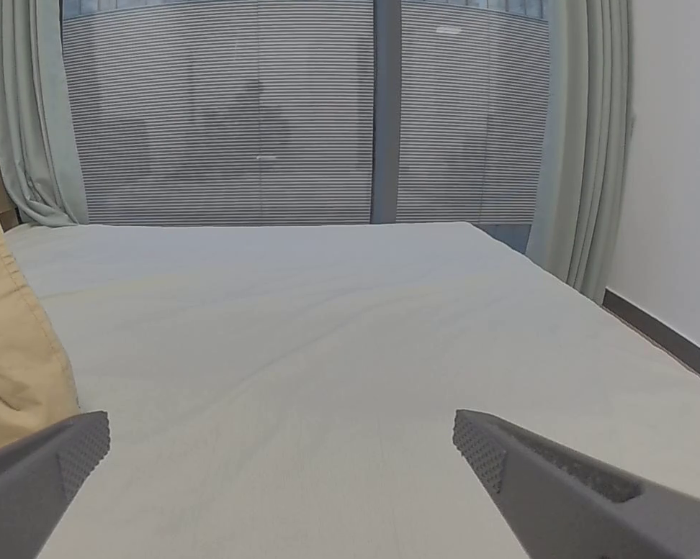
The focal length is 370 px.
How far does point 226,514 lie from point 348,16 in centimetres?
165.0

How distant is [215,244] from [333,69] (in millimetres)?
882

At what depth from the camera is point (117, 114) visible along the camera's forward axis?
50.15 inches

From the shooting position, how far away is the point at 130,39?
1.167 m

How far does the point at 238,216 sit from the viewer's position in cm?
156.1

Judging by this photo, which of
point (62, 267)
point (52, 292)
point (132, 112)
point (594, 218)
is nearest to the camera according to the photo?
point (52, 292)

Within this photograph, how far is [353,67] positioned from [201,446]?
58.04 inches

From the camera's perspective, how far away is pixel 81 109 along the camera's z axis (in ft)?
4.008

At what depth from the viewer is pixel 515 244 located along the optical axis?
170.1 cm

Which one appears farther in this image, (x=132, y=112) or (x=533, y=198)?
(x=533, y=198)

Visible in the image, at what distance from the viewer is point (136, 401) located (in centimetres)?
49.0

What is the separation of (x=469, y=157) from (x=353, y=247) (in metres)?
0.725

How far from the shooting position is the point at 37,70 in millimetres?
963

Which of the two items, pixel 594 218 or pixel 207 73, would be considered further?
pixel 594 218

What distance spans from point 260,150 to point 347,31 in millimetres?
628

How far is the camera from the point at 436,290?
925mm

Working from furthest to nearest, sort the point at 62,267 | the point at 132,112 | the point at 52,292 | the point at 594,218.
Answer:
the point at 594,218
the point at 132,112
the point at 62,267
the point at 52,292

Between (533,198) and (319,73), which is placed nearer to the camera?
(319,73)

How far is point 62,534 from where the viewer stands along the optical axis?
28.4 cm

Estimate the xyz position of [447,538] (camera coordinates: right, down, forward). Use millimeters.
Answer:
(110, 270, 357)

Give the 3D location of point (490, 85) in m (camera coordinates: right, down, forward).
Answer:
(0.619, -0.788, 1.432)

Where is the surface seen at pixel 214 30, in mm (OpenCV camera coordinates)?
(-522, -1005, 1236)

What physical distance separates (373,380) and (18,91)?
5.216 feet
